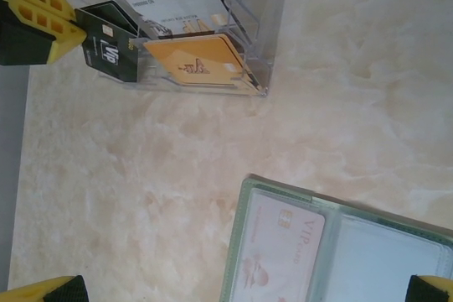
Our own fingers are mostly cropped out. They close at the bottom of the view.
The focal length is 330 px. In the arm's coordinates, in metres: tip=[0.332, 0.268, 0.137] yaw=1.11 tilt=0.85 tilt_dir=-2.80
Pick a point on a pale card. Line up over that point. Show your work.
Pale card: pixel (275, 265)
Spot straight below the gripper: (378, 246)
Offset right in the image ≈ -0.070 m
Offset up in the image ≈ -0.018 m
Image right, in the arm's axes = (cos(yaw), sin(yaw)) = (cos(1.11), sin(1.11)) = (0.445, 0.896)
Image up, in the arm's axes = (-sin(yaw), cos(yaw)) = (-0.896, 0.445)
Move = offset right × image right + offset up × image up = -0.070 × (0.445, 0.896) + (-0.018) × (-0.896, 0.445) = (-0.015, -0.071) m
New position = tip + move = (0.332, 0.268) + (-0.015, -0.071) = (0.317, 0.197) m
Length of the move = √((-0.015)² + (-0.071)²) = 0.073 m
Lined up already (within 0.02 m)? 0.073 ≥ 0.02, so no
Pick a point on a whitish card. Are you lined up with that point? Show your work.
Whitish card: pixel (182, 1)
Spot straight below the gripper: (378, 246)
Offset right in the image ≈ -0.098 m
Offset up in the image ≈ 0.155 m
Image right, in the arm's axes = (cos(yaw), sin(yaw)) = (cos(1.11), sin(1.11)) = (0.445, 0.896)
Image up, in the arm's axes = (-sin(yaw), cos(yaw)) = (-0.896, 0.445)
Move = offset right × image right + offset up × image up = -0.098 × (0.445, 0.896) + 0.155 × (-0.896, 0.445) = (-0.182, -0.019) m
New position = tip + move = (0.332, 0.268) + (-0.182, -0.019) = (0.150, 0.249) m
Length of the move = √((-0.182)² + (-0.019)²) = 0.183 m
Lined up (within 0.02 m)? 0.183 ≥ 0.02, so no
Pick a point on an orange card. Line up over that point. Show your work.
Orange card: pixel (197, 59)
Spot straight below the gripper: (378, 246)
Offset right in the image ≈ -0.114 m
Offset up in the image ≈ 0.129 m
Image right, in the arm's axes = (cos(yaw), sin(yaw)) = (cos(1.11), sin(1.11)) = (0.445, 0.896)
Image up, in the arm's axes = (-sin(yaw), cos(yaw)) = (-0.896, 0.445)
Move = offset right × image right + offset up × image up = -0.114 × (0.445, 0.896) + 0.129 × (-0.896, 0.445) = (-0.166, -0.045) m
New position = tip + move = (0.332, 0.268) + (-0.166, -0.045) = (0.166, 0.223) m
Length of the move = √((-0.166)² + (-0.045)²) = 0.172 m
Lined up already (within 0.02 m)? 0.172 ≥ 0.02, so no
